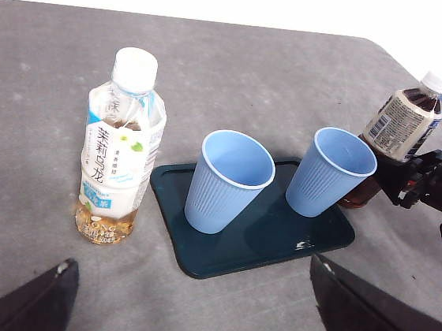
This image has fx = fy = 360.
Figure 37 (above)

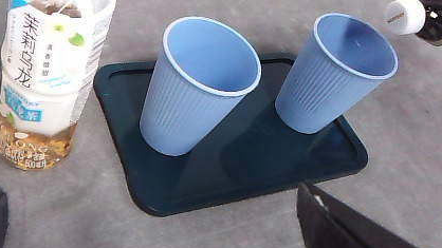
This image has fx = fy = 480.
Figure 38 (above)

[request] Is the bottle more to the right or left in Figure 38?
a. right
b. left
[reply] b. left
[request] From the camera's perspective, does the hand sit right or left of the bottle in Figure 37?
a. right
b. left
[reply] a. right
